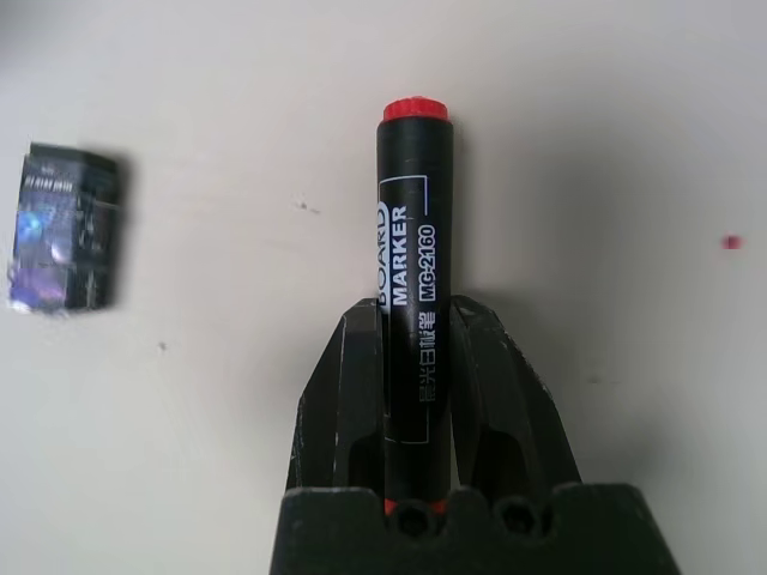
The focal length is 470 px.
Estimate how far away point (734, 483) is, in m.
0.129
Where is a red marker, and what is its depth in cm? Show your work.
Pixel: (414, 228)
Endpoints: (378, 304), (450, 304)
Apparent span = 450 - 378 = 72 px
Actual span ≈ 1.8 cm
Distance = focal length * actual span / apparent span = 470 * 1.8 / 72 = 11.8 cm
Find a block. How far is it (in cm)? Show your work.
Pixel: (66, 228)
Endpoints: (56, 312), (79, 150)
Apparent span = sqrt((79 - 56)^2 + (312 - 150)^2) = 164 px
Actual span ≈ 4.2 cm
Distance = focal length * actual span / apparent span = 470 * 4.2 / 164 = 12.0 cm
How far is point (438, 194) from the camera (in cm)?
11.4
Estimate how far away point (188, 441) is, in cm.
12.9
